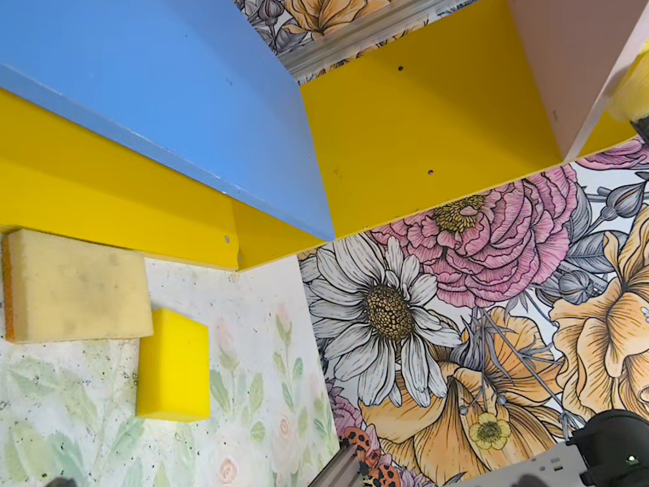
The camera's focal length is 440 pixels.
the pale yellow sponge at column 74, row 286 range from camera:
31.7 centimetres.
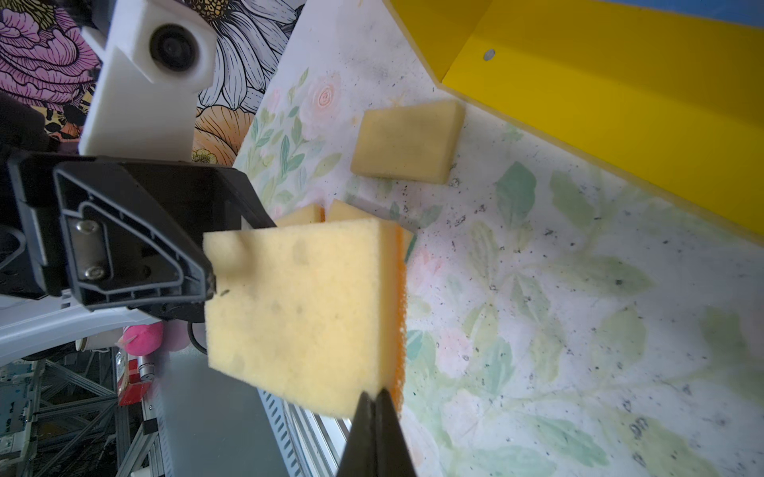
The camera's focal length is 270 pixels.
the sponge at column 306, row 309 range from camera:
9.9 centimetres.
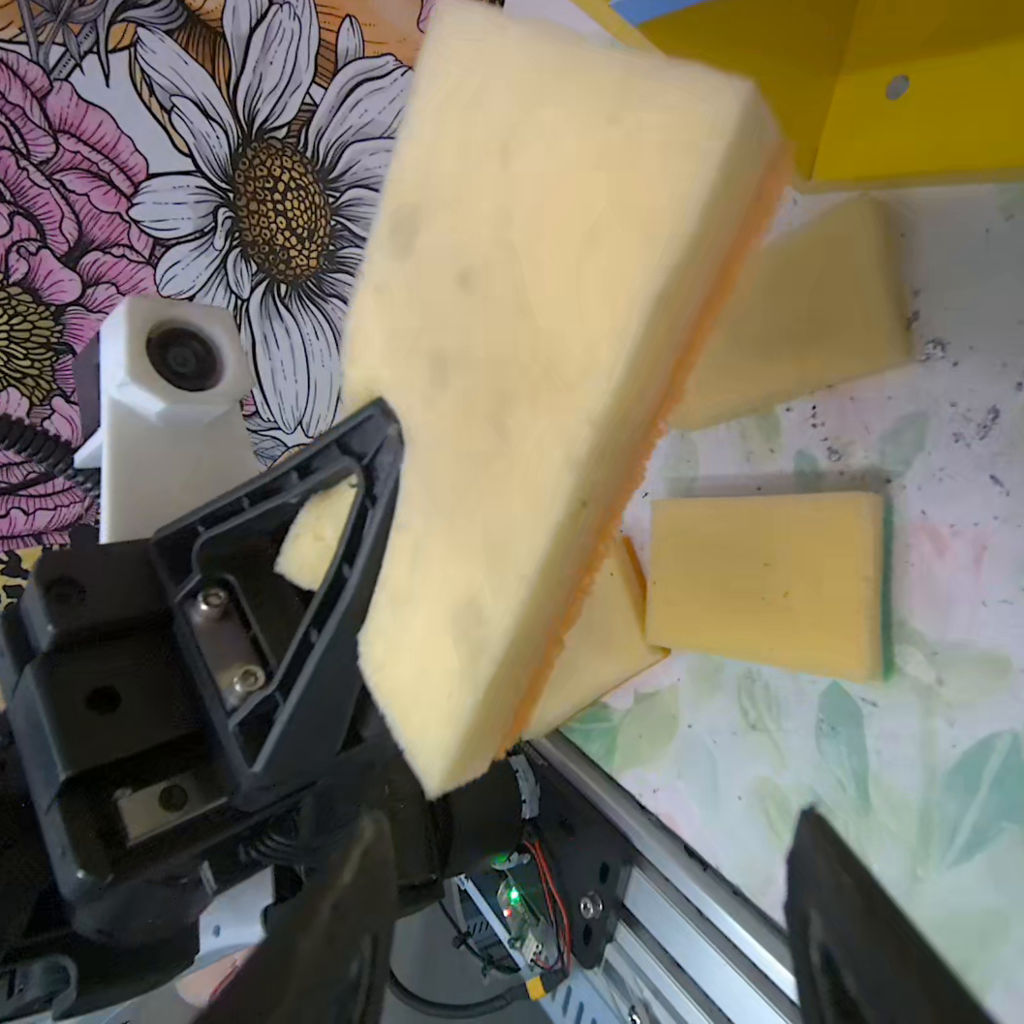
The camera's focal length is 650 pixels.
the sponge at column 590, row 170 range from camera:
9.3 centimetres.
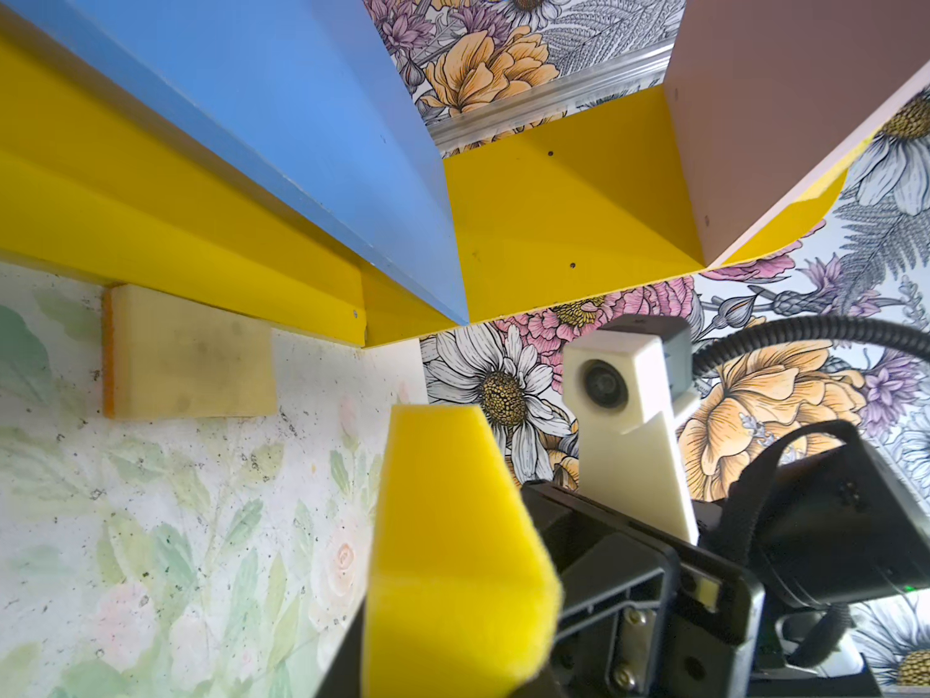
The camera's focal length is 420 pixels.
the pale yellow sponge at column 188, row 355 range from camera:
25.6 centimetres.
